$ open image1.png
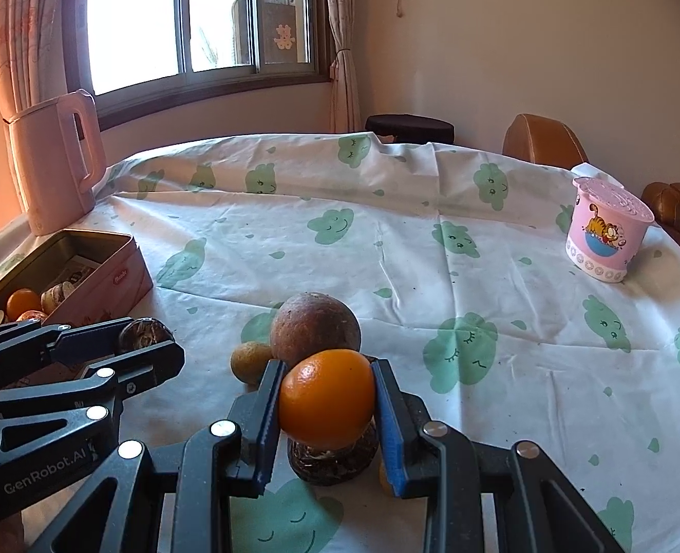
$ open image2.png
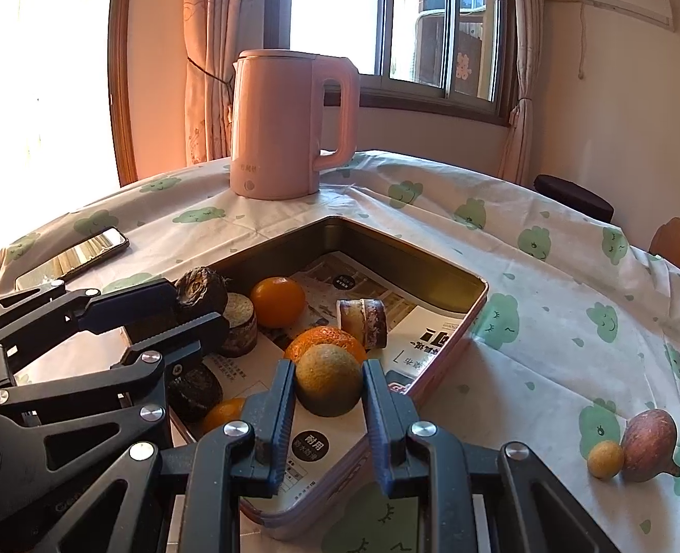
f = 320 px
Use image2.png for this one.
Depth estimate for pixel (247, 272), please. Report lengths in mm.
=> 224
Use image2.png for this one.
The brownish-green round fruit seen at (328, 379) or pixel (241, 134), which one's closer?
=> brownish-green round fruit seen at (328, 379)
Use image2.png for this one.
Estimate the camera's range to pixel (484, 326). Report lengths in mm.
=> 229
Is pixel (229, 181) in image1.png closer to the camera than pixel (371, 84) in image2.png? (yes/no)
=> Yes.
